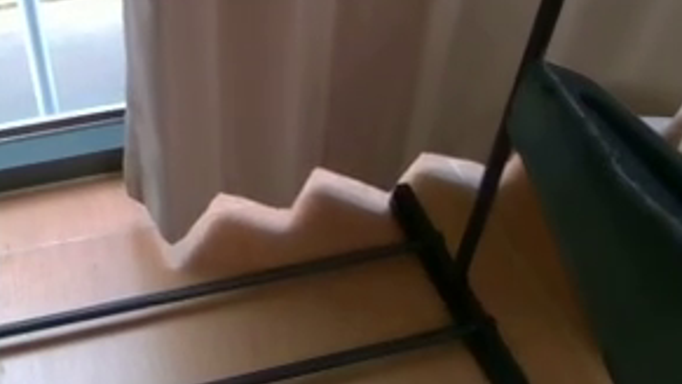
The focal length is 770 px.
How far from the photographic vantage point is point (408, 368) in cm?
102.2

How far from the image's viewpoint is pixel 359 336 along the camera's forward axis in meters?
1.08

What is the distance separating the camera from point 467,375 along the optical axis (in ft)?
3.33

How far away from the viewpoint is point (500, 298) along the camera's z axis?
1112 millimetres

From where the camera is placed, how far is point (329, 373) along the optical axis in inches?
40.03

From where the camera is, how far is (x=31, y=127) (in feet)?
4.26

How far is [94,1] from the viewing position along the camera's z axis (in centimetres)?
124.9

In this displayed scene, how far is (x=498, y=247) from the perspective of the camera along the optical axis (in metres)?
1.18
